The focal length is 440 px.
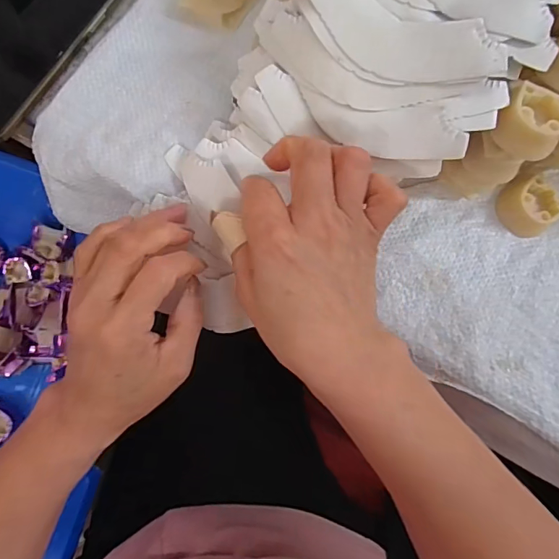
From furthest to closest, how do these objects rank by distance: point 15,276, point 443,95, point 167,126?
point 15,276, point 167,126, point 443,95

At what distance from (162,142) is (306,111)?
3.95 inches

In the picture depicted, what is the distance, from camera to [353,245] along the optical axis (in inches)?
9.27

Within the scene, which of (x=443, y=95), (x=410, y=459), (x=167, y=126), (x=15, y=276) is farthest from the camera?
(x=15, y=276)

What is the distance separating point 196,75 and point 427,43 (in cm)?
15.7

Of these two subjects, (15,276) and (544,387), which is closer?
(544,387)

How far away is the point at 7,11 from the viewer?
35.7 centimetres

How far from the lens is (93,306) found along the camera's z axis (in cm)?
23.0

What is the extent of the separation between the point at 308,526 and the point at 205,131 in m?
0.310

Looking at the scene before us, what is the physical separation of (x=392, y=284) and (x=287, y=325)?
0.105 metres

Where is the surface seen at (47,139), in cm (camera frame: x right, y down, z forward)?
(-15.9, -9.7, 28.2)

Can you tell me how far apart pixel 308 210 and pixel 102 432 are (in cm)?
17.0

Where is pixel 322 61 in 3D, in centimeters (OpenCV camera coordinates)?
(2.5, -12.7, 24.4)

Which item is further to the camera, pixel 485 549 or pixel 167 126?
pixel 167 126

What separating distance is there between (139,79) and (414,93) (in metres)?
0.185

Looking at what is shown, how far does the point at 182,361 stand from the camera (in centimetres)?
25.4

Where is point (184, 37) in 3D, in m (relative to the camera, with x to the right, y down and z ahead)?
(-0.070, -0.179, 0.301)

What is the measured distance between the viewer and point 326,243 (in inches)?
8.86

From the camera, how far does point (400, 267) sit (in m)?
0.304

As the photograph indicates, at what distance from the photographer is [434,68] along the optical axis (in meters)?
0.236

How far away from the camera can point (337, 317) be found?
0.226 m

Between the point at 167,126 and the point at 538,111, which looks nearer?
the point at 538,111

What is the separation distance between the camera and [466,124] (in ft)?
0.808
